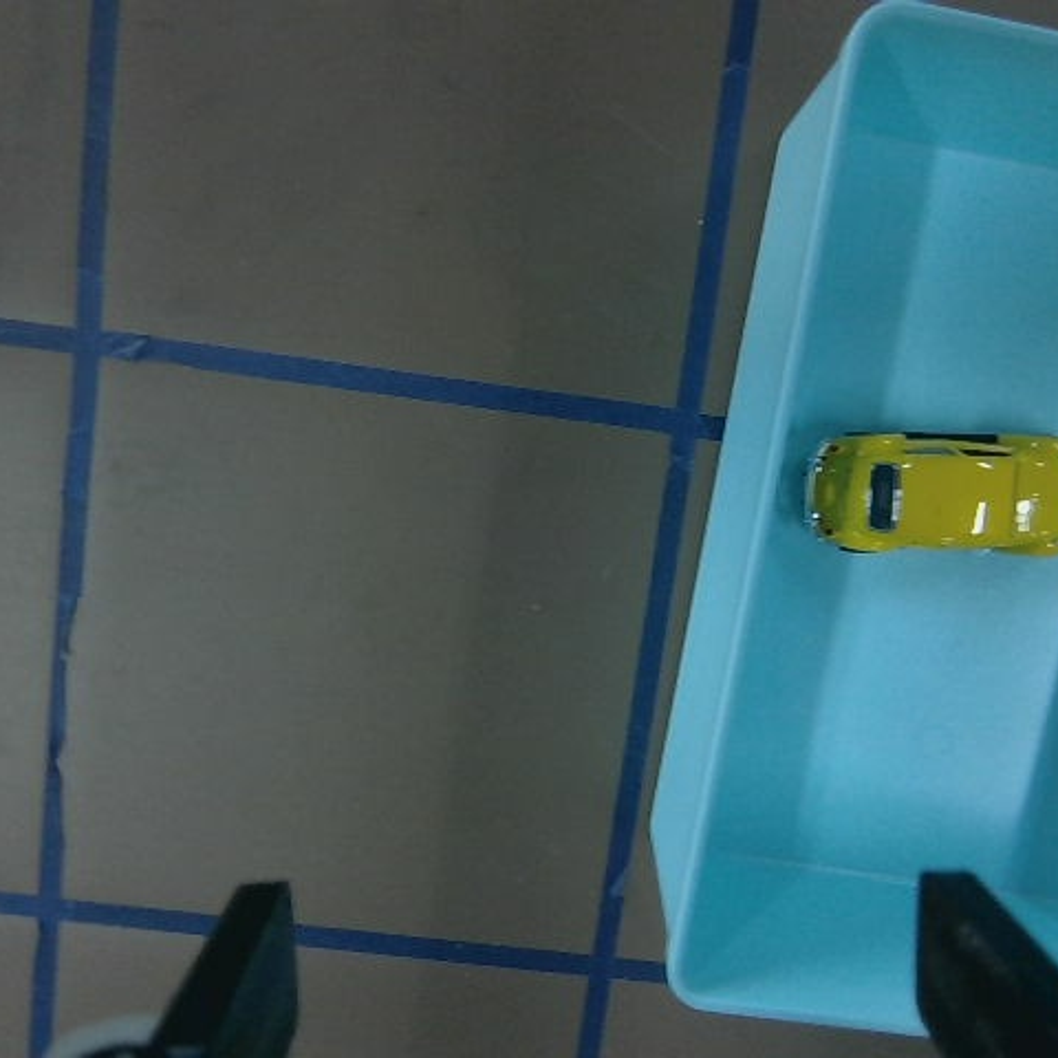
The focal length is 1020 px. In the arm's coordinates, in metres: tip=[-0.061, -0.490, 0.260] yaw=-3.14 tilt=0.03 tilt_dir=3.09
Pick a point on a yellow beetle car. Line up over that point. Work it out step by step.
Yellow beetle car: at (882, 490)
Going straight down, the gripper lands at: (537, 610)
Gap right in the picture ≈ 0.129 m
Gap up in the picture ≈ 0.050 m
Picture right, in the arm's axes = (cos(yaw), sin(yaw)) = (cos(-3.14), sin(-3.14)) = (-1.000, -0.002)
Picture up, in the arm's axes = (-sin(yaw), cos(yaw)) = (0.002, -1.000)
Move = gap right × picture right + gap up × picture up = 0.129 × (-1.000, -0.002) + 0.050 × (0.002, -1.000) = (-0.129, -0.050) m
New position = tip + move = (-0.061, -0.490) + (-0.129, -0.050) = (-0.190, -0.540) m
Distance to move = √((-0.129)² + (-0.050)²) = 0.138 m
Lined up to begin with (within 0.02 m)? 0.138 ≥ 0.02, so no
